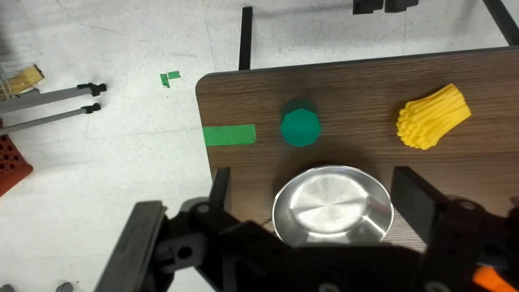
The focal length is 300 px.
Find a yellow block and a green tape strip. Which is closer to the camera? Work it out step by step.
Yellow block: pixel (433, 117), depth ~ 28.2 cm
Green tape strip: pixel (229, 135), depth ~ 34.4 cm
Depths: 28.2 < 34.4
Closer to the camera: yellow block
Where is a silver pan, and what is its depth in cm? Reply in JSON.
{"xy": [332, 203], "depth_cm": 35.8}
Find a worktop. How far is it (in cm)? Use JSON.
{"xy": [357, 106], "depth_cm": 31.5}
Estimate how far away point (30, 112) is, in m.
1.157
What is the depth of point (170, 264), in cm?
11.2
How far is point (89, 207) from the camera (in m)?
1.362
